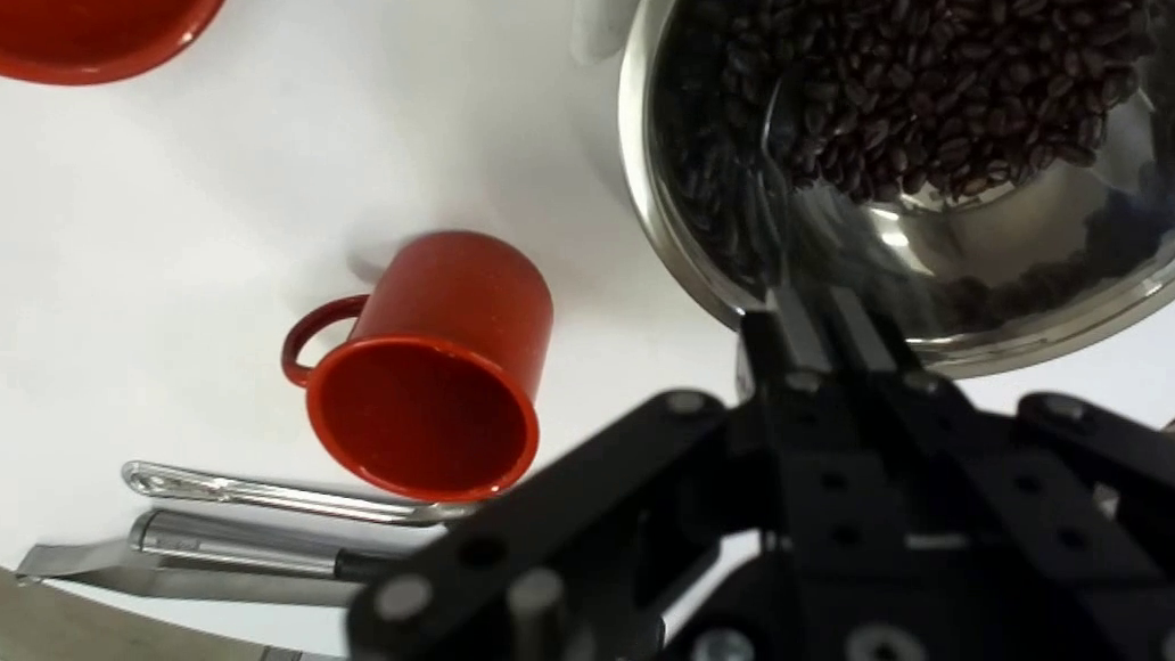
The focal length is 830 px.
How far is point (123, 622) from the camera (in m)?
2.083
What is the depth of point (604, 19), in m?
0.266
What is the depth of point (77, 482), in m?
0.487
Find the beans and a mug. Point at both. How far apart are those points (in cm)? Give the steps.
Beans: at (952, 24), depth ~ 28.0 cm
Mug: at (468, 290), depth ~ 33.0 cm
Offset in the image plane ~ 19.6 cm
Depth offset = 33.0 - 28.0 = 5.0 cm
Total distance = sqrt(offset in the image plane**2 + depth offset**2) = sqrt(19.6**2 + 5.0**2) = 20.2 cm
